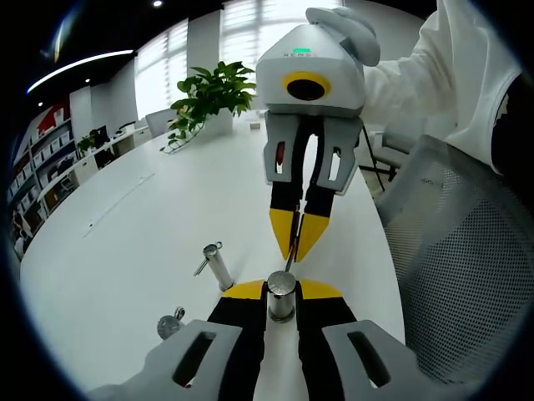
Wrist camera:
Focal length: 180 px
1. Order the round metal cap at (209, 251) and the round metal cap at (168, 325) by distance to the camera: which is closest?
the round metal cap at (168, 325)
